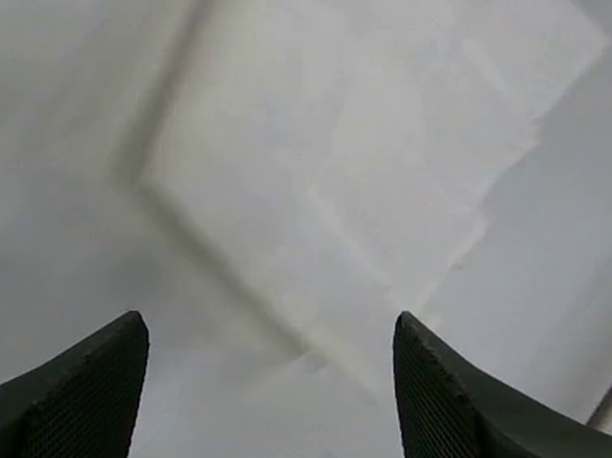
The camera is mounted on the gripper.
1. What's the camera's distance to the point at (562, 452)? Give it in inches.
Estimated at 2.8 inches.
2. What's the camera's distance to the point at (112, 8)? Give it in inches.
Estimated at 10.5 inches.
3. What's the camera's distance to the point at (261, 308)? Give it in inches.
Estimated at 12.3 inches.
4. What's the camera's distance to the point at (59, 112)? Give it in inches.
Estimated at 10.1 inches.
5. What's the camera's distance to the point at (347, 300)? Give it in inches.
Estimated at 11.3 inches.
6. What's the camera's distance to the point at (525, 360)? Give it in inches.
Estimated at 17.3 inches.
